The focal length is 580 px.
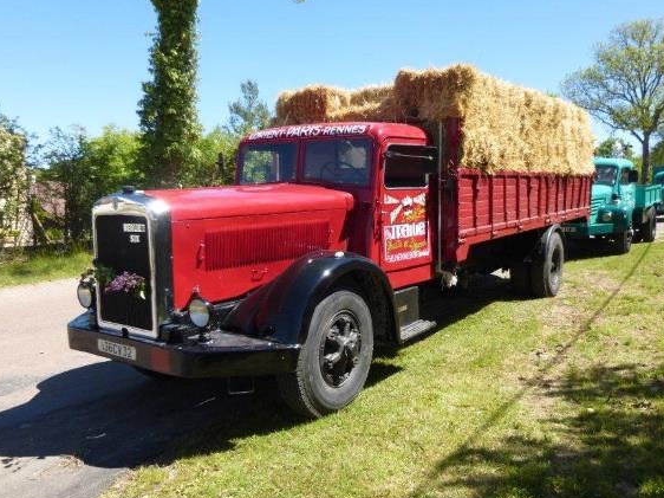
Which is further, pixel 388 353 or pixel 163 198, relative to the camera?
pixel 388 353

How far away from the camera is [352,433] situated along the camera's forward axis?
4072mm

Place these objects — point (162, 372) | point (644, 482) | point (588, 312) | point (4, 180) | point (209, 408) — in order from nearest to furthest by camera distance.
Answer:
point (644, 482) → point (162, 372) → point (209, 408) → point (588, 312) → point (4, 180)

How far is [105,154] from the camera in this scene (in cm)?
1585

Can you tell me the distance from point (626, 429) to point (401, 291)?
218cm

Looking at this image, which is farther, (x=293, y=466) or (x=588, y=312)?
(x=588, y=312)

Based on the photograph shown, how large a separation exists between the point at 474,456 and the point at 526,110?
5.57m

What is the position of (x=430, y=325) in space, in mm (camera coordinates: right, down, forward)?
(937, 729, 5543)

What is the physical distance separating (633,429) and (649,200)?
13973 millimetres

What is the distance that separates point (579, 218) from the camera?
36.7ft

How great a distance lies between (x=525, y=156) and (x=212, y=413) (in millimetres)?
5432

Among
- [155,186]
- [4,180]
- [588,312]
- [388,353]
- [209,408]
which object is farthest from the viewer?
[155,186]

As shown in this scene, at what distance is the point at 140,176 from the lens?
1562 cm

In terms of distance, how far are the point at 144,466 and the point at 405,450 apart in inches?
67.3

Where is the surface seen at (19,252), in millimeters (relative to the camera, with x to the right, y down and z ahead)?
(-7311, 83, 13641)

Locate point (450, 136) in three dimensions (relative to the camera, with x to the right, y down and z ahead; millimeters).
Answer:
(1221, -1154, 6009)

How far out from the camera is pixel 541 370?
5.31m

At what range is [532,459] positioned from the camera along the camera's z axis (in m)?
3.59

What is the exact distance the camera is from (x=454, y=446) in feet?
12.5

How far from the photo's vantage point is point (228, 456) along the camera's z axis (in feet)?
12.7

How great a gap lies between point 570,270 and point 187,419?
8592mm

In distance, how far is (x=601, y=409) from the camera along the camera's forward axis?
4.29 metres

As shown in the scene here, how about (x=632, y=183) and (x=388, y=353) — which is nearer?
(x=388, y=353)
